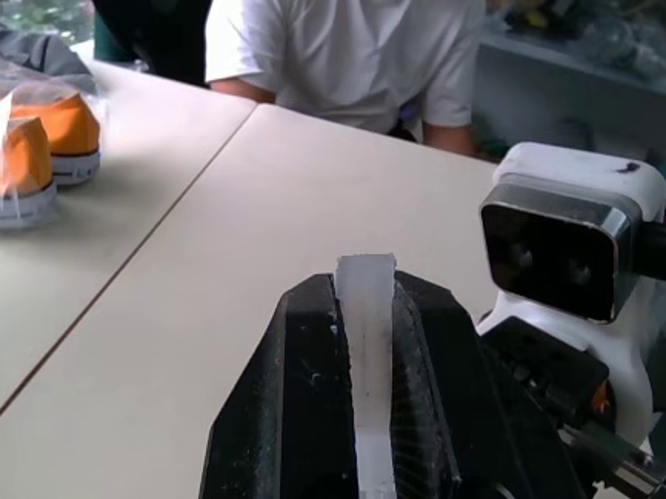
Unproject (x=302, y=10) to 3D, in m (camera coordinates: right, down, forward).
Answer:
(-0.047, -0.361, 0.911)

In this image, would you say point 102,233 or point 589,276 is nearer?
point 589,276

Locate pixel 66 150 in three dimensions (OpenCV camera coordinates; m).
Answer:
(-0.215, -0.080, 0.478)

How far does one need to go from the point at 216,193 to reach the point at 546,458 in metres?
0.510

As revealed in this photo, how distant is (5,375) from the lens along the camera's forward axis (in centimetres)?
34.0

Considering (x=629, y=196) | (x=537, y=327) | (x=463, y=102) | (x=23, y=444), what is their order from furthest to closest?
1. (x=463, y=102)
2. (x=23, y=444)
3. (x=537, y=327)
4. (x=629, y=196)

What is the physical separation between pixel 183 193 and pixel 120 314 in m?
0.170

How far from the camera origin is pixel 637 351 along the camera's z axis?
20.7 centimetres

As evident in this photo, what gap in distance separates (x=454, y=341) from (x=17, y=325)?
369mm

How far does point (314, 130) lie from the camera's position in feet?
2.386

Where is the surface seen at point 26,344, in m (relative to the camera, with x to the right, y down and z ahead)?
(-0.188, 0.058, 0.363)

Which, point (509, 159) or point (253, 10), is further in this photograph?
point (253, 10)

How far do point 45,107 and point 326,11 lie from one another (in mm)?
563

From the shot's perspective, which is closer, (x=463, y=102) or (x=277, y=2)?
(x=277, y=2)

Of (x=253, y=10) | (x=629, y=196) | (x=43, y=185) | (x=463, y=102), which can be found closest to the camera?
(x=629, y=196)

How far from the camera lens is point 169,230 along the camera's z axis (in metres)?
0.492

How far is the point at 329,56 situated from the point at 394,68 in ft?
0.379

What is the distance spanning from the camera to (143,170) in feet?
1.824

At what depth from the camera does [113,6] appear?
116.8cm

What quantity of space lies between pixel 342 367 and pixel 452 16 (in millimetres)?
1017

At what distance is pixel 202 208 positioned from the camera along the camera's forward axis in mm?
528

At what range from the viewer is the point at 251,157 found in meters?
0.624

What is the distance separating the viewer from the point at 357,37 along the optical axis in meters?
0.957
